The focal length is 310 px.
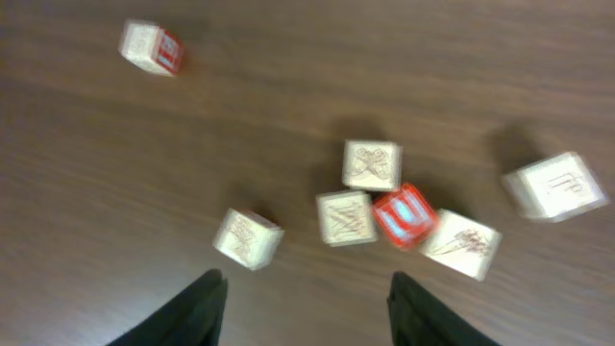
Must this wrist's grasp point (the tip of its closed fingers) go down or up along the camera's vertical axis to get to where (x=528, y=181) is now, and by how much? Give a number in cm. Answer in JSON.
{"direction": "up", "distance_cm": 3.0}

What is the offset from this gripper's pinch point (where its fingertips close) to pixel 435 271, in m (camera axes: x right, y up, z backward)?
(0.090, -0.033, -0.118)

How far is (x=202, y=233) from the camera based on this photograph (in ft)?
0.844

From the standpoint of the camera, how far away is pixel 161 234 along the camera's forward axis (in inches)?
10.47

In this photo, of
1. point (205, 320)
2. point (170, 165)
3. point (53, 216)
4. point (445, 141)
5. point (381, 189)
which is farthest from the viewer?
point (53, 216)

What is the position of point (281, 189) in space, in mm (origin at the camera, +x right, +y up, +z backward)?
(-19, -14, -246)

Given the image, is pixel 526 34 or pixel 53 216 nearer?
pixel 526 34

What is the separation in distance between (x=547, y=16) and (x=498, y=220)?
0.486 feet

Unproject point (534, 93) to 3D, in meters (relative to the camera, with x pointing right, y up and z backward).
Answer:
(0.159, 0.054, -0.213)

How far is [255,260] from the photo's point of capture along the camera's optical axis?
21.6cm

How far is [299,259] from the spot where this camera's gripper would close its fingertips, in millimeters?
144

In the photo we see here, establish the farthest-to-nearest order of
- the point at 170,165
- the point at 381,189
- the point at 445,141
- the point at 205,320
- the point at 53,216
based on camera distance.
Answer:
the point at 53,216 → the point at 170,165 → the point at 445,141 → the point at 381,189 → the point at 205,320

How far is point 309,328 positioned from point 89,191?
0.773 feet

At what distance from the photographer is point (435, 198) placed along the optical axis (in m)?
0.218

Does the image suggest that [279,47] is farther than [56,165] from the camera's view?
No

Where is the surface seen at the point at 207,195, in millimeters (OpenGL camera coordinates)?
(-82, -20, -261)

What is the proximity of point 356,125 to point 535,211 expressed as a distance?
12.8cm

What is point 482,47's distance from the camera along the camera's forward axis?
8.85 inches

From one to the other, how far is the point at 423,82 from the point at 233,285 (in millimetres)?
214

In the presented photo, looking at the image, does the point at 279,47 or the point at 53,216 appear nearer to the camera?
the point at 279,47

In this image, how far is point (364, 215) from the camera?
0.200 m

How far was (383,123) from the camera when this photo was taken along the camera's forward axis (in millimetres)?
234

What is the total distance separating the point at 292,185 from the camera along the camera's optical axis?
24.4cm

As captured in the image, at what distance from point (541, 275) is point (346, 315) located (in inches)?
5.11

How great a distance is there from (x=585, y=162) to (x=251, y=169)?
0.232 meters

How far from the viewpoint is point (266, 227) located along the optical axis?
21.6 cm

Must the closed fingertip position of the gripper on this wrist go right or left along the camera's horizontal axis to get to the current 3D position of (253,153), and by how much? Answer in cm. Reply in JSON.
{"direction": "left", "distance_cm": 4.2}
